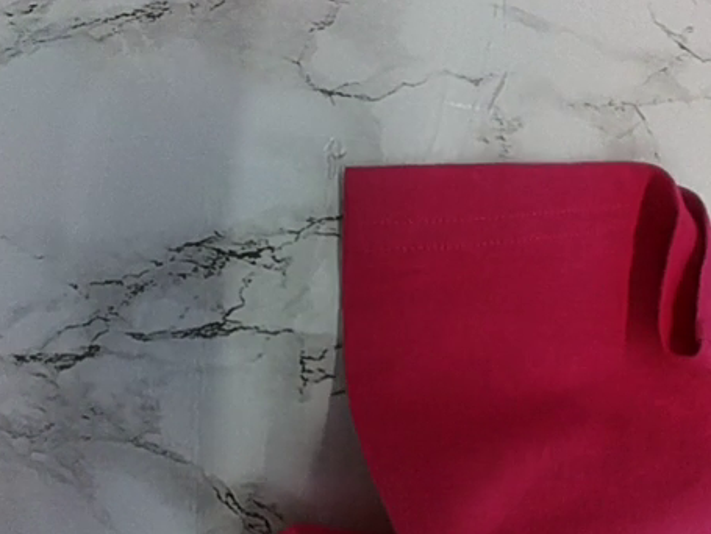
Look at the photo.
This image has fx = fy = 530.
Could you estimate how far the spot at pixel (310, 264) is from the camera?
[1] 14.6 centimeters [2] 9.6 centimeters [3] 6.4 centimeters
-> 1
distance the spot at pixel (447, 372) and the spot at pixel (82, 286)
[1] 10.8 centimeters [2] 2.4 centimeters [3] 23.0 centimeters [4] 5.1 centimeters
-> 1
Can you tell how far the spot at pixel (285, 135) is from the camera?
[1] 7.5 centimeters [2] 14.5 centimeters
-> 2
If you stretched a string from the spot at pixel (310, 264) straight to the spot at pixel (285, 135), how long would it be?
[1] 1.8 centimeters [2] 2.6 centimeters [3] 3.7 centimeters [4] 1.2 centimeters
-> 3
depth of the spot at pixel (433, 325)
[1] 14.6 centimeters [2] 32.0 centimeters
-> 1
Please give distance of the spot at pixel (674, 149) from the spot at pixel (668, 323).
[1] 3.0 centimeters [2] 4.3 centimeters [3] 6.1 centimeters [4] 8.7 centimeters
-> 3
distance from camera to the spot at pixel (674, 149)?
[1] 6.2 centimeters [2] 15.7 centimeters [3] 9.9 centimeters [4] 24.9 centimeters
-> 2
